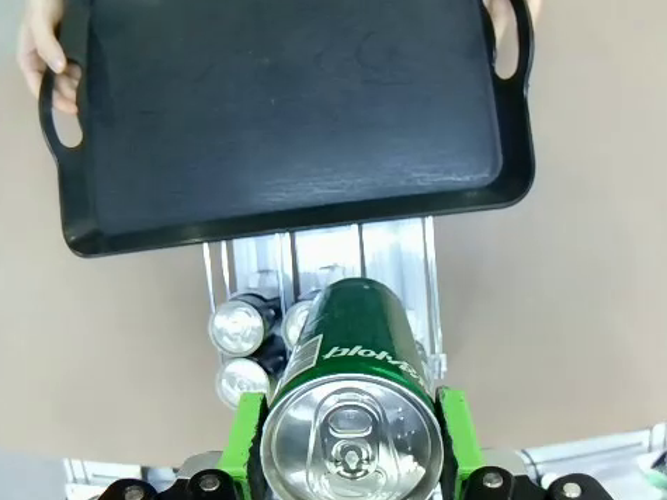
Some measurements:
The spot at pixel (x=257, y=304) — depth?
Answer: 18.7 in
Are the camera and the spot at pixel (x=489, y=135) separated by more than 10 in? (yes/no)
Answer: yes
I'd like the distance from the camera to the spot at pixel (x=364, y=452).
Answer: 5.1 in
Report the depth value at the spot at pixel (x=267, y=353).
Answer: 18.8 in
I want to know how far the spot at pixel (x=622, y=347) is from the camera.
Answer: 21.1 in
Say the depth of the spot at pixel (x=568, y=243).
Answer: 21.3 in
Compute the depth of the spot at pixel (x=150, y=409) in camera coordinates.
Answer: 23.9 in
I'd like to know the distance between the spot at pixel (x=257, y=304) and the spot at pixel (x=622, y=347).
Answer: 16.7 in
